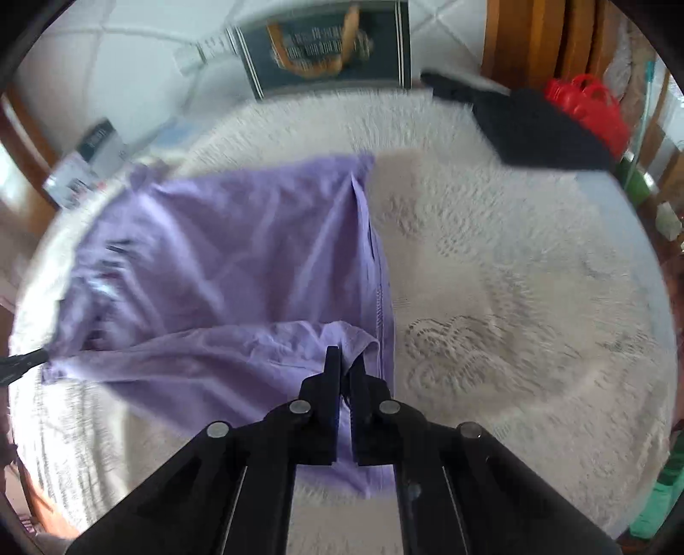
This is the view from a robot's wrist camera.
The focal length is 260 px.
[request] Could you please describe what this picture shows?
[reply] A black robotic gripper is holding the edge of a partly folded purple cloth on a table covered with a pale lace tablecloth, with a few other items around the edges.
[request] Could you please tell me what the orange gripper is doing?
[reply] The gripper is actually black; it's pinching some fabric.
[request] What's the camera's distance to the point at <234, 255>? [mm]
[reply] That's 217 mm.
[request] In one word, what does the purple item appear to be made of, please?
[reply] Fabric
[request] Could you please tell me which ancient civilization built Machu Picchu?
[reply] The Inca civilization
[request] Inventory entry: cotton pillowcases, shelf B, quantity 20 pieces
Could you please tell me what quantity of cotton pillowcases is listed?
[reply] 20 pieces
